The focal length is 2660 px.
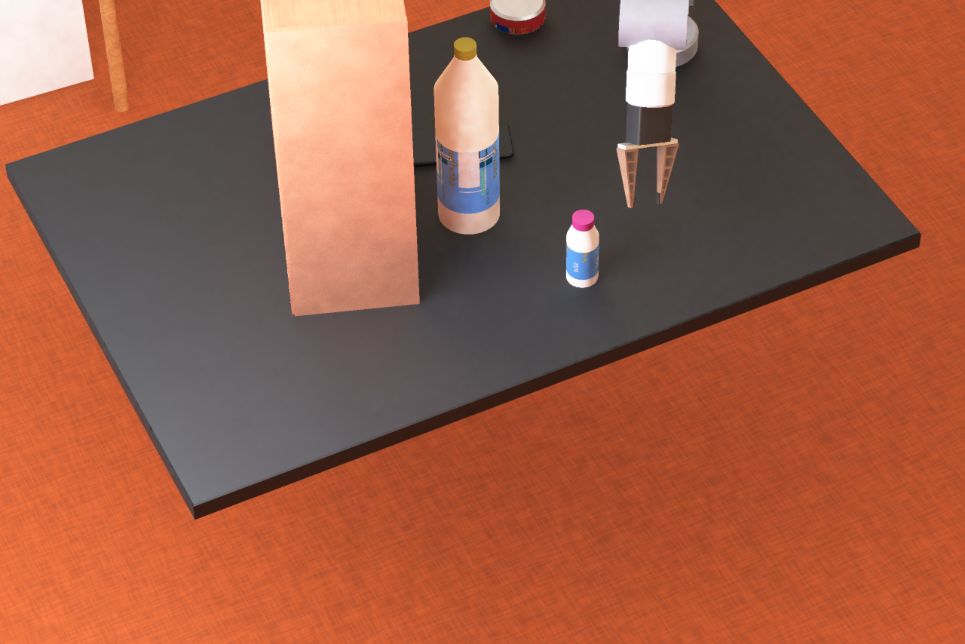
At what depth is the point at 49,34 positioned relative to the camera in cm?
506.0

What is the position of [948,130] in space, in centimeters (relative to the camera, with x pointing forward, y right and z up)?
(504.3, 88.3, 36.3)

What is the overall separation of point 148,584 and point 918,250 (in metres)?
1.529

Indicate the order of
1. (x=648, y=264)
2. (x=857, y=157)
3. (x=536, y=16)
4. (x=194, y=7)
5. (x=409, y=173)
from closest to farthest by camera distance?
(x=409, y=173) < (x=648, y=264) < (x=536, y=16) < (x=857, y=157) < (x=194, y=7)

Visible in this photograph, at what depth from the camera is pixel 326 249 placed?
3.562 m

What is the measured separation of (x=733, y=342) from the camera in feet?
15.304

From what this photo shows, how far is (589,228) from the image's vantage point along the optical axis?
3.608 meters

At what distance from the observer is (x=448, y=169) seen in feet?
12.061

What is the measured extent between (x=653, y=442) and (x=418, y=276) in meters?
0.998

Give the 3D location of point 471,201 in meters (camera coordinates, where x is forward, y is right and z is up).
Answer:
(3.708, -0.015, 0.168)

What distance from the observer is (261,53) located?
5.229 metres

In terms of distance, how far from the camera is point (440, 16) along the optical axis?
529.9 cm

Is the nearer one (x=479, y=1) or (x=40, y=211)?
(x=40, y=211)

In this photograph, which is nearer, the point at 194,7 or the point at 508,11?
the point at 508,11

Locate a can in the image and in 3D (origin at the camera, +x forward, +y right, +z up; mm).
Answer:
(517,15), at (4034, 53, 465)

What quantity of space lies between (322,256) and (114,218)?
1.253 feet

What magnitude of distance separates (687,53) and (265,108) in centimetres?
63.7

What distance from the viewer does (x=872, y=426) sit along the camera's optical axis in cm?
452.4
